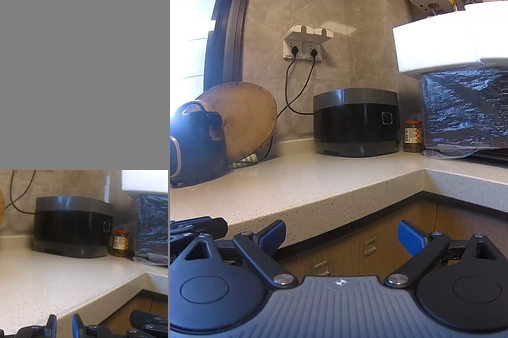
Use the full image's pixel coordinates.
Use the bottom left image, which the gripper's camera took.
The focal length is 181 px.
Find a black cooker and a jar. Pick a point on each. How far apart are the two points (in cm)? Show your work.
Black cooker: pixel (74, 226), depth: about 61.8 cm
Jar: pixel (121, 243), depth: about 73.6 cm
Gap in the image plane: about 21.4 cm
Depth gap = 73.6 - 61.8 = 11.8 cm
Total distance = sqrt(gap in the image plane^2 + depth gap^2) = sqrt(21.4^2 + 11.8^2) = 24.4 cm
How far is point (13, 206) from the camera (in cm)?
76.2
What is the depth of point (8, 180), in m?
0.703
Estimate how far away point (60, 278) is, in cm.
38.7
